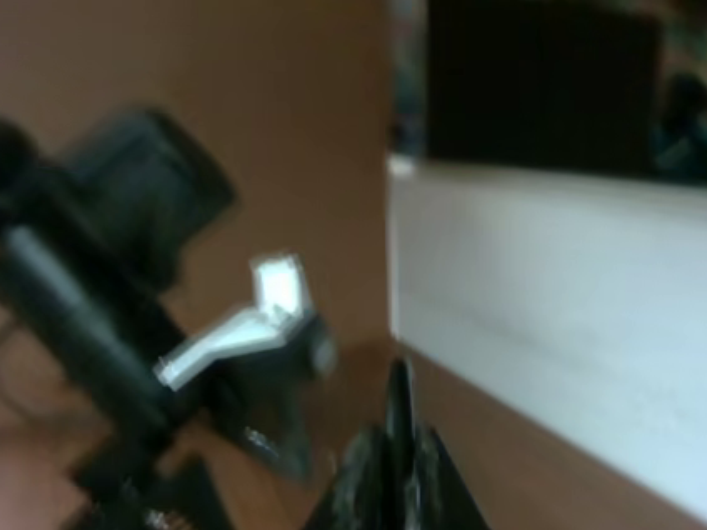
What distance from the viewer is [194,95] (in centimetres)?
90.3

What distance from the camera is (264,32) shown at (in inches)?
36.61

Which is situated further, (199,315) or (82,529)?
(199,315)

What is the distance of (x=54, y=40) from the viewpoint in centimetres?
79.8

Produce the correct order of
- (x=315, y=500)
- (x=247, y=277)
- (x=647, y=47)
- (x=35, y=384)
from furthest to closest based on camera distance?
(x=647, y=47) → (x=247, y=277) → (x=35, y=384) → (x=315, y=500)

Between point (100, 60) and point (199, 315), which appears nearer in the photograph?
point (100, 60)

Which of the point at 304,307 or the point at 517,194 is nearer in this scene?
the point at 304,307

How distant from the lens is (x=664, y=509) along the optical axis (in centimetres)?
64.2

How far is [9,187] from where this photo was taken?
27.8cm

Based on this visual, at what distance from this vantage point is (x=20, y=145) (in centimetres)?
31.1

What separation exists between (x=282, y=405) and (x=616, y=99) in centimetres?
138.7

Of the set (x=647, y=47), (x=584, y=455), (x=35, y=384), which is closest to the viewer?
(x=584, y=455)

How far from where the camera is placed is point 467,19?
110.5cm

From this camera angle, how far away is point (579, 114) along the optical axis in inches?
51.96

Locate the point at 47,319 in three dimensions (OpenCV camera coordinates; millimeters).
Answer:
(-144, 26, 272)

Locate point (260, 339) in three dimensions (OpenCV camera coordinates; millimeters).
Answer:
(-43, 35, 265)

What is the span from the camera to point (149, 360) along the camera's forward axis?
10.98 inches

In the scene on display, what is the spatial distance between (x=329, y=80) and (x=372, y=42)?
121 millimetres

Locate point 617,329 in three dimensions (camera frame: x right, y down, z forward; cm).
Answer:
(35.4, 8.6, 69.3)

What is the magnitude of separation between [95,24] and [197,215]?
0.698 m

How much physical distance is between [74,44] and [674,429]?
0.970 m

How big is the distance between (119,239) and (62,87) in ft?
2.206

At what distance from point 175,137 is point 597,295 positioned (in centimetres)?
61.5
